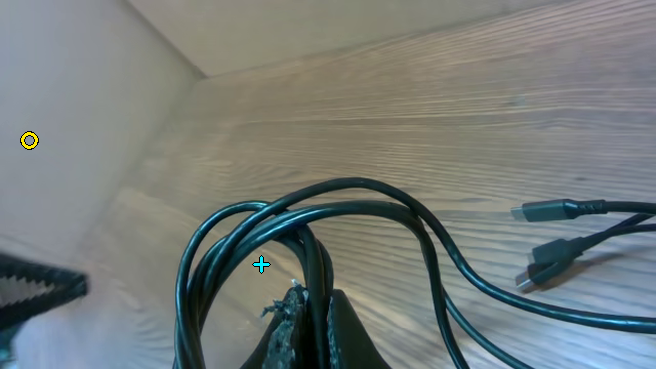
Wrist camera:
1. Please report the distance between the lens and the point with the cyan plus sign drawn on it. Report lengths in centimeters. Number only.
42
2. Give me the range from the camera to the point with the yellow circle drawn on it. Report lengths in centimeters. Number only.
76
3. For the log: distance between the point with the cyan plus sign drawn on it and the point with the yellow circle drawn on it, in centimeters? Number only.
72
